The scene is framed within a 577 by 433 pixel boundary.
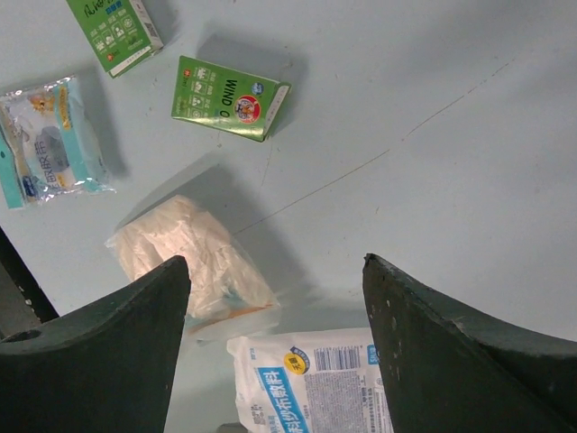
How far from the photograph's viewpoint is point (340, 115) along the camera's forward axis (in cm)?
22.4

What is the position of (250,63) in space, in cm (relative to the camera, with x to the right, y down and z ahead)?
(-2.2, -8.9, 22.4)

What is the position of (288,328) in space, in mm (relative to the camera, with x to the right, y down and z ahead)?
(0, 79, 271)

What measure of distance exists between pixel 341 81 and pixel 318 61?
0.055 ft

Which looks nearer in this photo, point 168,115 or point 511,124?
point 511,124

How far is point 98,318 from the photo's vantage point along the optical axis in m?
0.08

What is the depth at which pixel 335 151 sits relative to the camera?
230 mm

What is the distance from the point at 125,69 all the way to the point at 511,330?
0.758 ft

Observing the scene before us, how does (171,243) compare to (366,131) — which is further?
(171,243)

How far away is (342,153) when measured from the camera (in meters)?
0.23

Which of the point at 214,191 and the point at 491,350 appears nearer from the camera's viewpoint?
the point at 491,350

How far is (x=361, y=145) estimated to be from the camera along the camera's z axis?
0.23 metres

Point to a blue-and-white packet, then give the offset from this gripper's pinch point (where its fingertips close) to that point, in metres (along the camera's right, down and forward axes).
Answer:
(315,383), offset (0.022, 0.091, 0.101)

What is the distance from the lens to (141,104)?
24.3 centimetres

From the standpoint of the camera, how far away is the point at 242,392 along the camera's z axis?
262mm

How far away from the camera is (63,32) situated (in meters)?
0.24

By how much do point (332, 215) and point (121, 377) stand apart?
17.5 centimetres

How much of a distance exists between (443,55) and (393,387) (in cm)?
17.1
